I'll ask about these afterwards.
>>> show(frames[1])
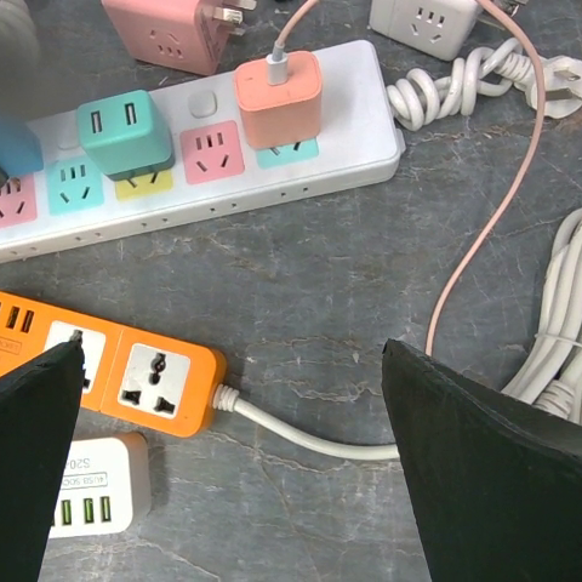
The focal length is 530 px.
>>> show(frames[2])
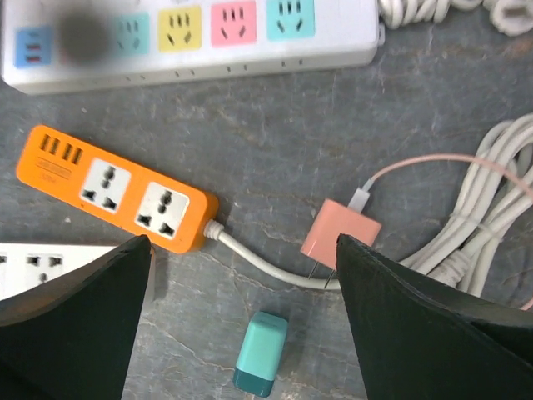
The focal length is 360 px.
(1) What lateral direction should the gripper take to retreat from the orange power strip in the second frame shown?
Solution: right
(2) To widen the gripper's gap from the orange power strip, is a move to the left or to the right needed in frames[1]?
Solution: right
